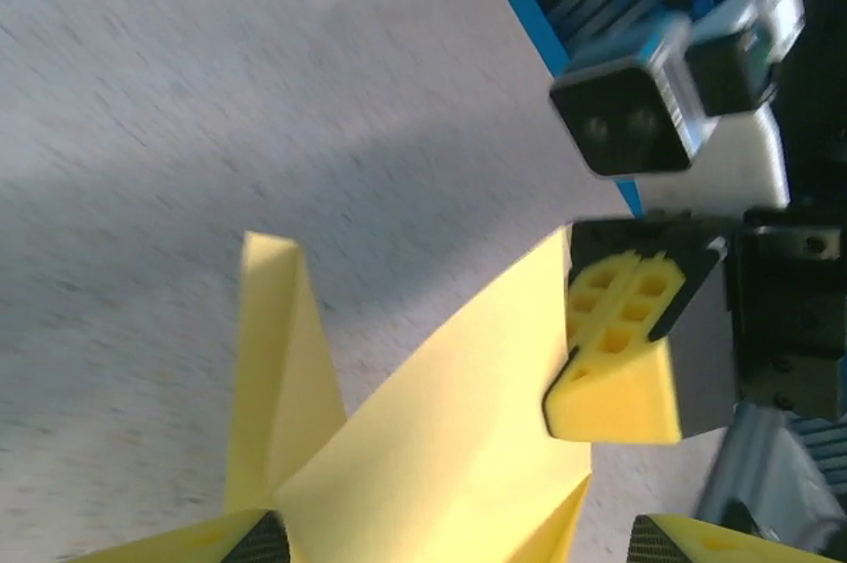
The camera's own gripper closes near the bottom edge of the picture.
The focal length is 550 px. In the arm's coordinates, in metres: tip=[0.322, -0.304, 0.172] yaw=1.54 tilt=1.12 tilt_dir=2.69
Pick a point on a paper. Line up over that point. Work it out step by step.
Paper: pixel (423, 493)
Spot straight below the gripper: (373, 552)
Offset right in the image ≈ 0.011 m
Offset up in the image ≈ 0.013 m
Image right, in the arm's axes = (cos(yaw), sin(yaw)) = (cos(1.54), sin(1.54)) = (0.031, 1.000)
Image up, in the arm's axes = (-sin(yaw), cos(yaw)) = (-1.000, 0.031)
Move = offset right · image right + offset up · image up = 0.011 · (0.031, 1.000) + 0.013 · (-1.000, 0.031) = (-0.013, 0.011) m
New position = tip + move = (0.322, -0.304) + (-0.013, 0.011) = (0.309, -0.293) m
Length of the move = √((-0.013)² + 0.011²) = 0.017 m
Already lined up (within 0.02 m)? 0.017 < 0.02, so yes
